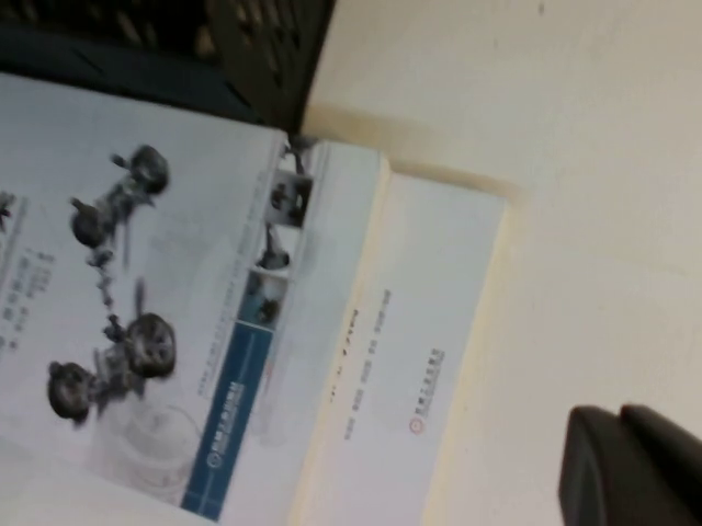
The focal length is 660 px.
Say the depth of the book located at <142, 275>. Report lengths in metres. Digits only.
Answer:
0.353
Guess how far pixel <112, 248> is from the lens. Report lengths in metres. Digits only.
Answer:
0.360
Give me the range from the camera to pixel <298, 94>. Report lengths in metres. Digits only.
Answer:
0.363
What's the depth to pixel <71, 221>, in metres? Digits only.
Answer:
0.370
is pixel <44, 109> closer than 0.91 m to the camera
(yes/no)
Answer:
Yes
